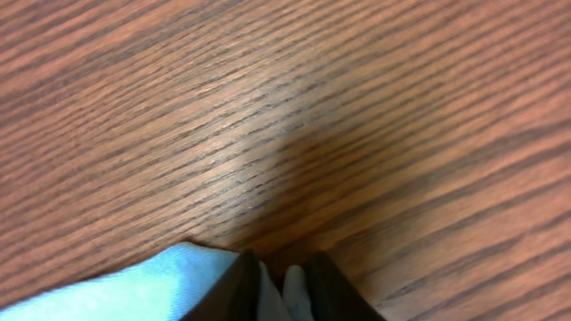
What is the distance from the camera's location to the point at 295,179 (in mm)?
98

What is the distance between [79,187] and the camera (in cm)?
10.2

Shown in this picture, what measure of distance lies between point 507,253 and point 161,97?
127 mm

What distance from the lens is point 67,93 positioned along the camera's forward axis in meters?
0.101

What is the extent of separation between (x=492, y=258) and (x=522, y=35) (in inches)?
2.91

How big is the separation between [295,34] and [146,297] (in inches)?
4.07

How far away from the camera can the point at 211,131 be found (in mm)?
99

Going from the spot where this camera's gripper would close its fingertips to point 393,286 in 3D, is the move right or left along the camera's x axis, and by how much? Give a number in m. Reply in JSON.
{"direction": "right", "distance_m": 0.037}

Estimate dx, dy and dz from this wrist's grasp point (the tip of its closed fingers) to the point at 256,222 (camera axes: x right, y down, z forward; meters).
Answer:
(-0.009, -0.013, 0.004)

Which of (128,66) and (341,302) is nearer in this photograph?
(341,302)

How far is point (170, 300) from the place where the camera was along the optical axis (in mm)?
98

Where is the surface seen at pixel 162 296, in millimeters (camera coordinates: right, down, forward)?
(-41, 47, 99)

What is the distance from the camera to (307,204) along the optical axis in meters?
0.098

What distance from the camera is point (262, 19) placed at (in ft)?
0.321

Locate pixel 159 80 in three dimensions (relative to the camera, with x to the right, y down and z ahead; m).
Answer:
(-0.043, -0.027, 0.099)

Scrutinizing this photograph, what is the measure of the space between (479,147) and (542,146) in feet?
0.066

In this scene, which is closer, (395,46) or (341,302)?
(341,302)

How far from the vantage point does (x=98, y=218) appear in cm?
10.1

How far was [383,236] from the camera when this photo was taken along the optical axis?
0.096 m

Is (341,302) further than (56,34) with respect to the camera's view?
No

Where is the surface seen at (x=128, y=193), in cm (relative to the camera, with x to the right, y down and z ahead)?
(-5.4, 1.2, 10.1)

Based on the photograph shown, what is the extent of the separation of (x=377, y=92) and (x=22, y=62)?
0.125m

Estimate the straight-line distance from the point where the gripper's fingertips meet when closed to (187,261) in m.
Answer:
0.032

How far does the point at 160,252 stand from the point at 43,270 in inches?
1.72
